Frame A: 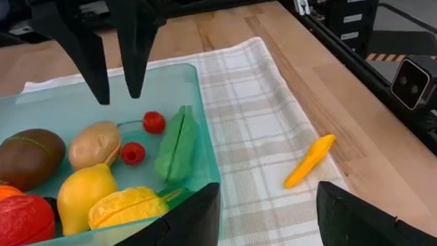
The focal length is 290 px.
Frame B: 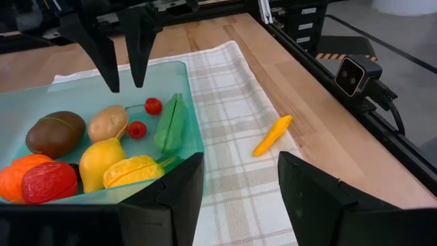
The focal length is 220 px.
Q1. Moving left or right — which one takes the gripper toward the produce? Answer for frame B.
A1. Left

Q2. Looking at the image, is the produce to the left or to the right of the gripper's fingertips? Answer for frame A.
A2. Left

